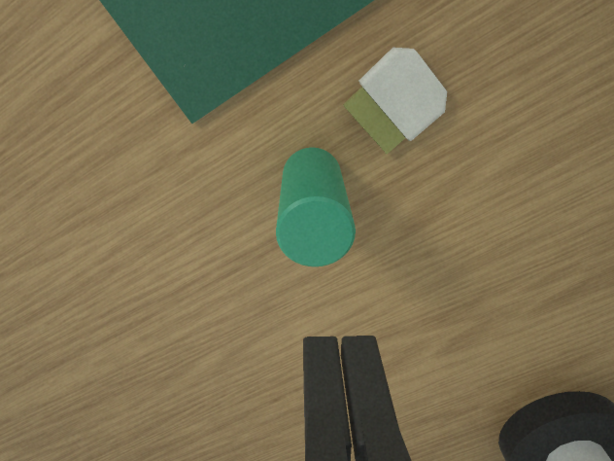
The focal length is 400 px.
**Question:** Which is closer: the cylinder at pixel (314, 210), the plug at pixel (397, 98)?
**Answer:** The cylinder.

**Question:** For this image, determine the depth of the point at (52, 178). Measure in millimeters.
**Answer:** Approximately 209 mm.

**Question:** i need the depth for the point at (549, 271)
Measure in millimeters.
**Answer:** Approximately 240 mm.

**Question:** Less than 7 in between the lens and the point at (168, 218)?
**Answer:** No.

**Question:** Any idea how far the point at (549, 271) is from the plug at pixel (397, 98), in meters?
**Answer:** Approximately 0.144 m.

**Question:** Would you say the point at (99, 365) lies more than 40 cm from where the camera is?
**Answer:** No.

